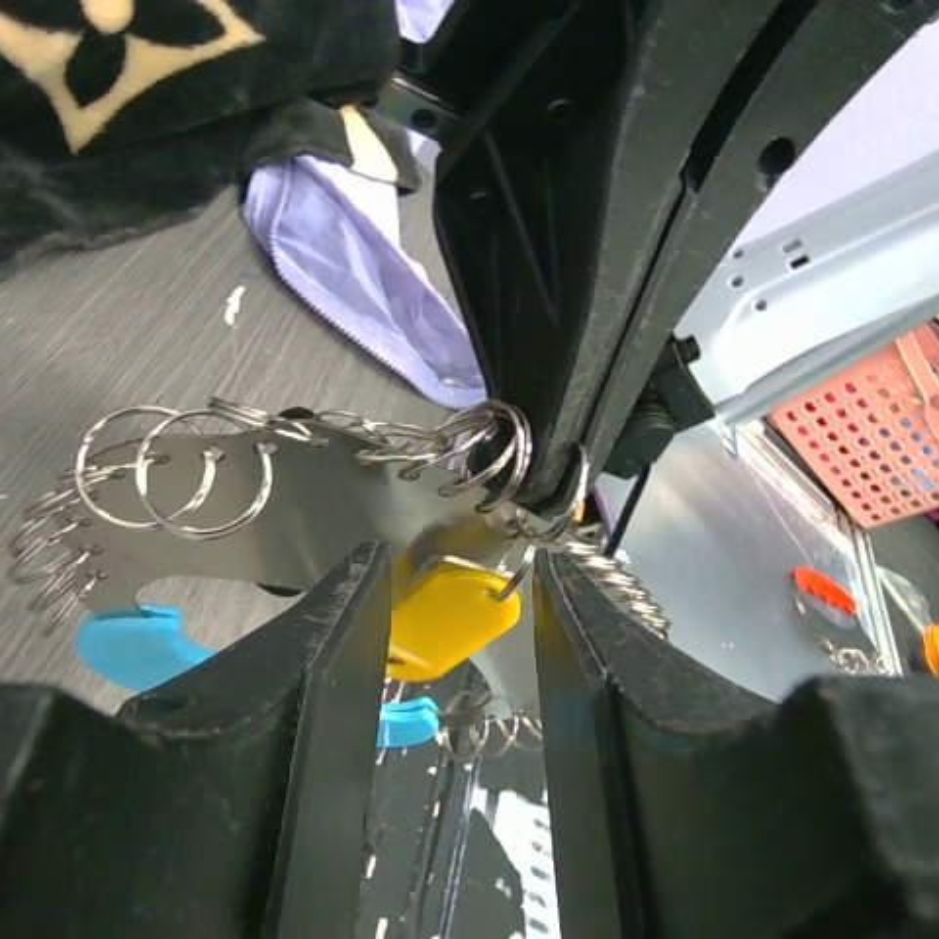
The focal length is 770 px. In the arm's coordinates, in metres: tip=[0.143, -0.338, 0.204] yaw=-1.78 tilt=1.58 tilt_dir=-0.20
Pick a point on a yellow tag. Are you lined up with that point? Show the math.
Yellow tag: pixel (450, 617)
Where the gripper would land if it went straight down: (116, 795)
Offset right in the picture ≈ 0.015 m
Offset up in the picture ≈ 0.002 m
Picture right, in the arm's axes = (cos(yaw), sin(yaw)) = (cos(-1.78), sin(-1.78)) = (-0.208, -0.978)
Picture up, in the arm's axes = (-sin(yaw), cos(yaw)) = (0.978, -0.208)
Move = offset right × picture right + offset up × picture up = 0.015 × (-0.208, -0.978) + 0.002 × (0.978, -0.208) = (-0.001, -0.015) m
Goal = tip + move = (0.143, -0.338) + (-0.001, -0.015) = (0.142, -0.353) m
Length of the move = √((-0.001)² + (-0.015)²) = 0.015 m
Lined up (within 0.02 m)? 0.015 < 0.02, so yes
